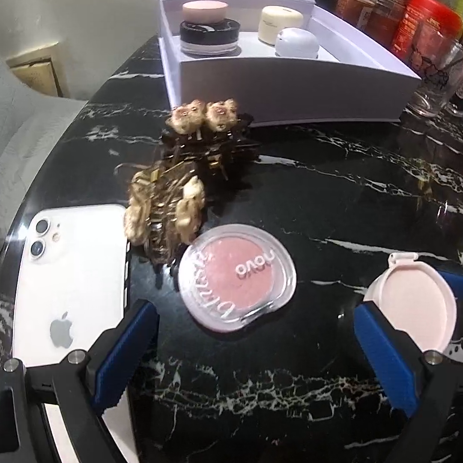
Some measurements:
Numbering the items starting from the image's right edge, which gets number 1, the round blush compact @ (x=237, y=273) or the white phone?
the round blush compact
If columns are counted from the image's left edge, is the round blush compact's column number minus the white phone's positive or negative?
positive
